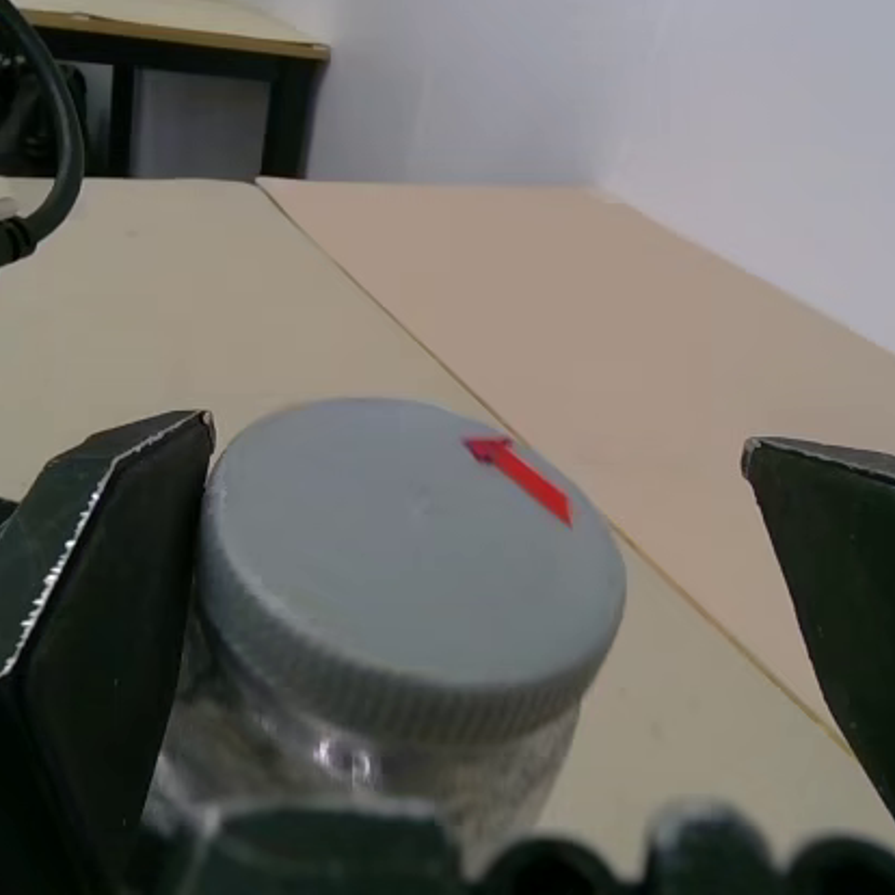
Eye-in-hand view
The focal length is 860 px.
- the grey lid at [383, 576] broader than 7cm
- No
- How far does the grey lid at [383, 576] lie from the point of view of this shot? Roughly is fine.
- 8cm
